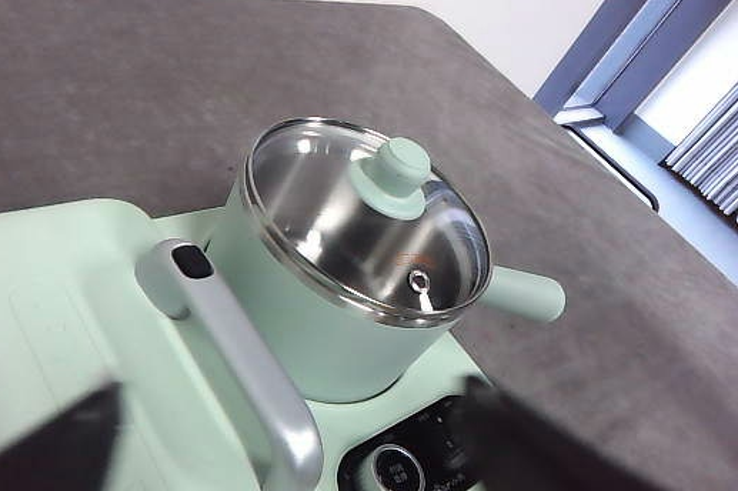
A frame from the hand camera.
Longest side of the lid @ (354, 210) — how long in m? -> around 0.152 m
